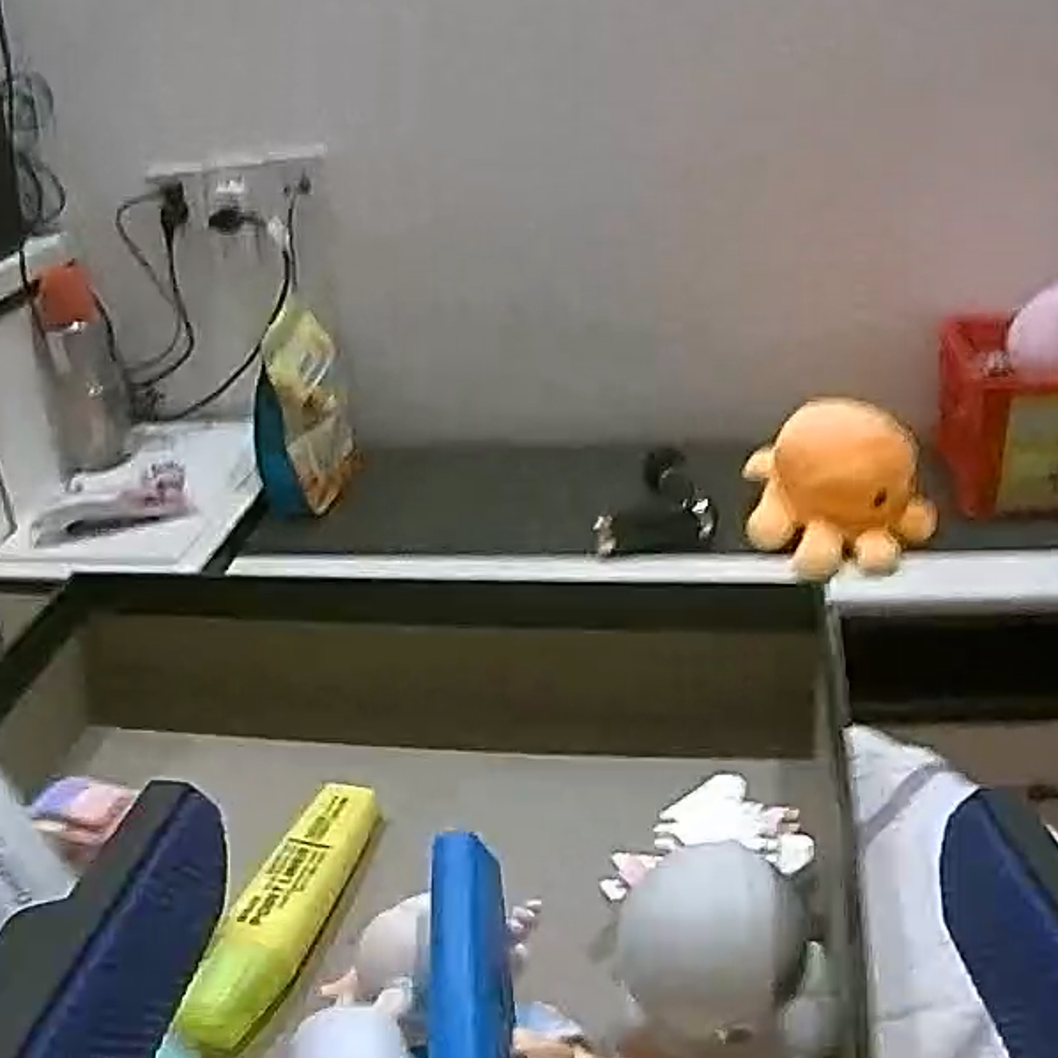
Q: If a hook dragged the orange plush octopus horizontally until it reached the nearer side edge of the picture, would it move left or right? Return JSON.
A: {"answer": "right"}
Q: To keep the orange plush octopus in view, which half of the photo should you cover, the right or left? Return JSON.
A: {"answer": "left"}
